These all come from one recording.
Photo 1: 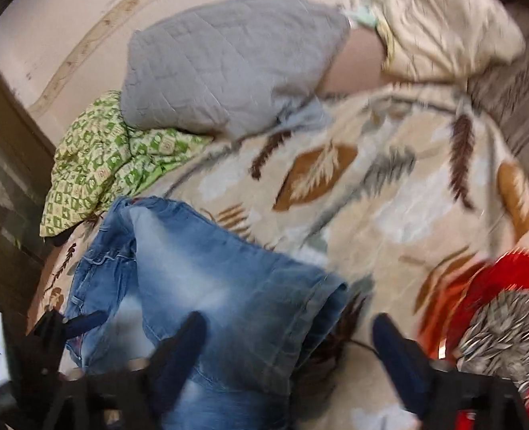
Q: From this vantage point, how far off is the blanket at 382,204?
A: 278mm
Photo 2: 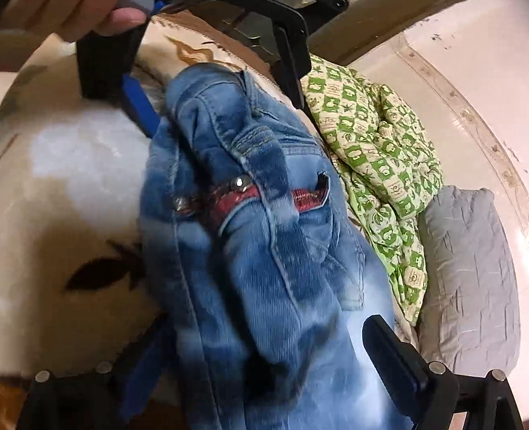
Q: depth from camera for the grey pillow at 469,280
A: 393mm
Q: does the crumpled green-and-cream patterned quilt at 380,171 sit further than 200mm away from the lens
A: Yes
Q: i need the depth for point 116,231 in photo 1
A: 411mm
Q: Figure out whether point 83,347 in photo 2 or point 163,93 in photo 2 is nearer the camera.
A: Point 83,347 in photo 2
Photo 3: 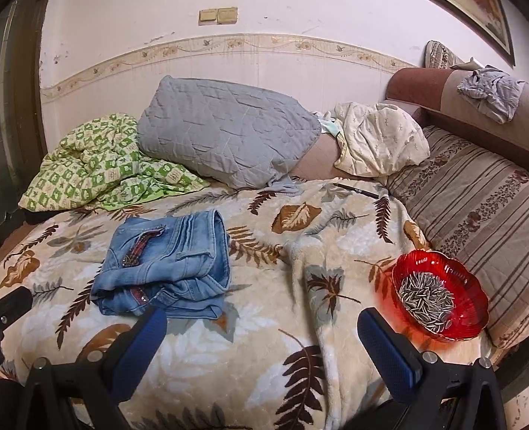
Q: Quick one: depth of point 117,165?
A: 574mm
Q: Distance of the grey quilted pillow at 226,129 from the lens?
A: 644mm
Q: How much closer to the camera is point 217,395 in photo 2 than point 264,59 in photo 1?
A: 320mm
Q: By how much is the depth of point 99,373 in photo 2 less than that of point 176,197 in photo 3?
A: 578mm
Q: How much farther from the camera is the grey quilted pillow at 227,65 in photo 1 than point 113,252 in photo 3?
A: 121mm
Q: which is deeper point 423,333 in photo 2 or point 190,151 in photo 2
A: Point 423,333 in photo 2
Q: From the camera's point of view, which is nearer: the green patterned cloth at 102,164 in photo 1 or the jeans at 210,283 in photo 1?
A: The jeans
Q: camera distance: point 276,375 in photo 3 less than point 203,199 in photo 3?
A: Yes
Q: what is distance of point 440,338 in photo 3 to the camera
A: 213mm
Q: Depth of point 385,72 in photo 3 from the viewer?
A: 875mm
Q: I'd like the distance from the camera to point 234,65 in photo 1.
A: 420mm
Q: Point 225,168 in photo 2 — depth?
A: 121mm
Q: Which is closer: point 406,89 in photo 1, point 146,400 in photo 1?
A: Point 146,400 in photo 1
